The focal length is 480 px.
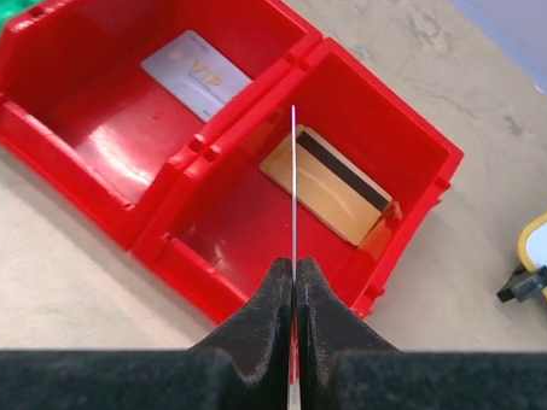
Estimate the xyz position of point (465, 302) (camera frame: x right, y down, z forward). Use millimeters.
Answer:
(145, 74, 349)

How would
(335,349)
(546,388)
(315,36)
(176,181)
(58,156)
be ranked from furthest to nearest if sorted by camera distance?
1. (315,36)
2. (58,156)
3. (176,181)
4. (335,349)
5. (546,388)

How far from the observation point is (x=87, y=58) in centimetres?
31.2

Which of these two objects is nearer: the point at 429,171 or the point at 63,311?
the point at 63,311

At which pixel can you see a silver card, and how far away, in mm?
(197, 75), 358 mm

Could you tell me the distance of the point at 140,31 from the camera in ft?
1.121

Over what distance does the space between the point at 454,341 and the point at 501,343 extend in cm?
4.1

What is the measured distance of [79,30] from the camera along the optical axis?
28.7 cm

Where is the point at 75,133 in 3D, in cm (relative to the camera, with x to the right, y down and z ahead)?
(-13.0, -4.7, 31.8)

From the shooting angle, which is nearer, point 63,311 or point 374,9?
point 63,311

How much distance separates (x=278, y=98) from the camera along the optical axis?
27.6 cm

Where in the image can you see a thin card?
[295,199]

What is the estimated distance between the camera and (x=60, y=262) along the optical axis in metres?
0.289

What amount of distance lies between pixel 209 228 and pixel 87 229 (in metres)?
0.075

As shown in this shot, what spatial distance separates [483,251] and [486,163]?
85 mm

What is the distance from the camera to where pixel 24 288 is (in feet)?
0.913

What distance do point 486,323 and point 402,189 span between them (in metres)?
0.120

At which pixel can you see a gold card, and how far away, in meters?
(332, 189), 0.350 meters

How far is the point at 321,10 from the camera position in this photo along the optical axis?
42.8 centimetres

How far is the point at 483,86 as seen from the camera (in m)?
0.446
